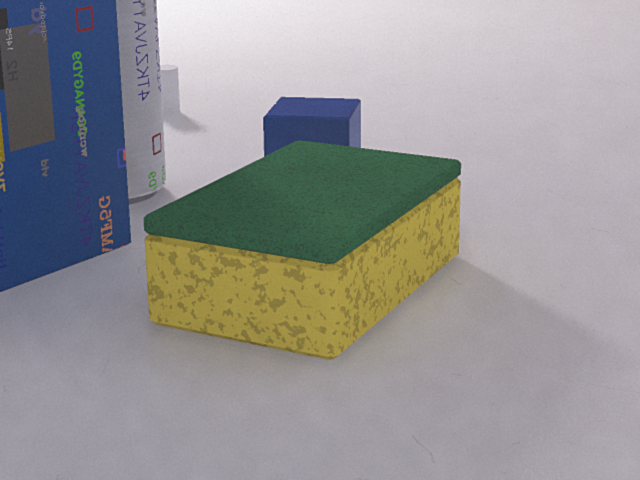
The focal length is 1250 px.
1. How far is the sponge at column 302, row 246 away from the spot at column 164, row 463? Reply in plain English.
Between the sponge at column 302, row 246 and the spot at column 164, row 463, the distance is 0.084 m.
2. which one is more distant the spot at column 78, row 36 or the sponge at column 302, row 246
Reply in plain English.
Comparing the spot at column 78, row 36 with the sponge at column 302, row 246, the object at greater depth is the spot at column 78, row 36.
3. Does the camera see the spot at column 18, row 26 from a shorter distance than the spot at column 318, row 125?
yes
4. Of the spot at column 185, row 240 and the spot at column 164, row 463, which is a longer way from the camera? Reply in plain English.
Between the spot at column 185, row 240 and the spot at column 164, row 463, the more distant from the lens is the spot at column 185, row 240.
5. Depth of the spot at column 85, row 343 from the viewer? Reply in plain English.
The spot at column 85, row 343 lies at roughly 0.408 m from the camera.
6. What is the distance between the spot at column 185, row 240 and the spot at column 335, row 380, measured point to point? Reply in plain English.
The actual distance between the spot at column 185, row 240 and the spot at column 335, row 380 is close to 0.069 m.
